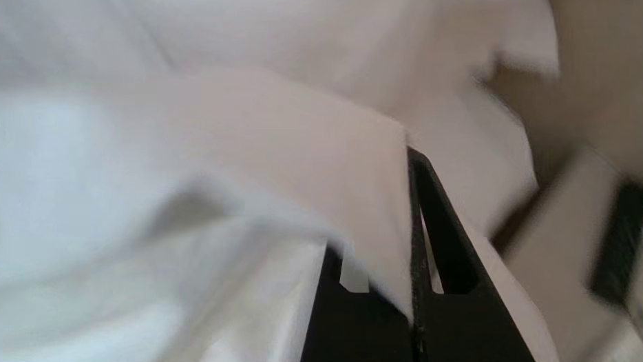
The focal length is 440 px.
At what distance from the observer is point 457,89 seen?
1.483 ft

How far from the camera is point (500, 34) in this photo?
456mm

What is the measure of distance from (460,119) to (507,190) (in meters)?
0.09

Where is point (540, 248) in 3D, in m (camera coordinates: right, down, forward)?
(0.245, 0.076, 0.477)

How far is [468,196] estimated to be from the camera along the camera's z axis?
0.41 metres

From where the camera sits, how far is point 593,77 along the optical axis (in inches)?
19.32

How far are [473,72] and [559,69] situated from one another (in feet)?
0.45

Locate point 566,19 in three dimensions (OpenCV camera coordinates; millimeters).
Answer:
(271, -179, 466)

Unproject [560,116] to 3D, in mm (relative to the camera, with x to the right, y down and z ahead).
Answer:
(315, -85, 558)

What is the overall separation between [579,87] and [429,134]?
24.3cm

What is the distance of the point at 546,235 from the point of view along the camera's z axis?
1.591ft

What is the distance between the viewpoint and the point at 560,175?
1.755 ft

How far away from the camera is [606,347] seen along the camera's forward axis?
43.6 cm

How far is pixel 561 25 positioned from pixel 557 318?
323 mm

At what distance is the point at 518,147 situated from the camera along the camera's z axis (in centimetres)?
45.3

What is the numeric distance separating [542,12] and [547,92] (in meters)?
0.12

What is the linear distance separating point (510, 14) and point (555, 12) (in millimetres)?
59

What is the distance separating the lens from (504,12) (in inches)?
17.65
